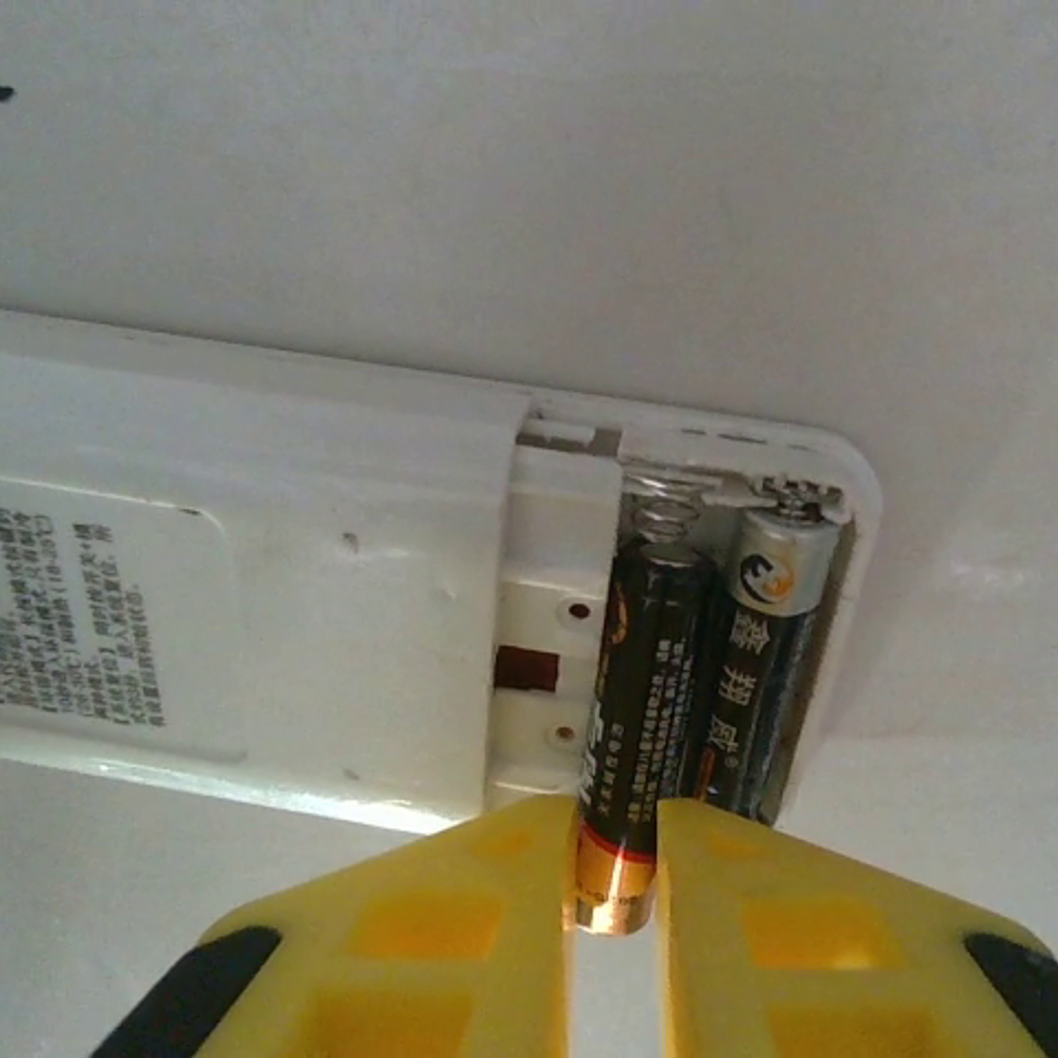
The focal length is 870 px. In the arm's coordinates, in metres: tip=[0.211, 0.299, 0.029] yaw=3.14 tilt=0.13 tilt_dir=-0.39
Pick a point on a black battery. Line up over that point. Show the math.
Black battery: pixel (640, 684)
Spot straight below the gripper: (620, 838)
Offset right in the picture: about 0.002 m
Offset up in the picture: about 0.020 m
Picture right, in the arm's axes = (cos(yaw), sin(yaw)) = (cos(3.14), sin(3.14)) = (-1.000, 0.002)
Picture up, in the arm's axes = (-sin(yaw), cos(yaw)) = (-0.002, -1.000)
Move = offset right * picture right + offset up * picture up = 0.002 * (-1.000, 0.002) + 0.020 * (-0.002, -1.000) = (-0.002, -0.020) m
Target = tip + move = (0.211, 0.299) + (-0.002, -0.020) = (0.209, 0.279) m
Length of the move = sqrt((-0.002)^2 + (-0.020)^2) = 0.02010 m
Lined up before moving (within 0.02 m)? 0.02010 >= 0.02, so no
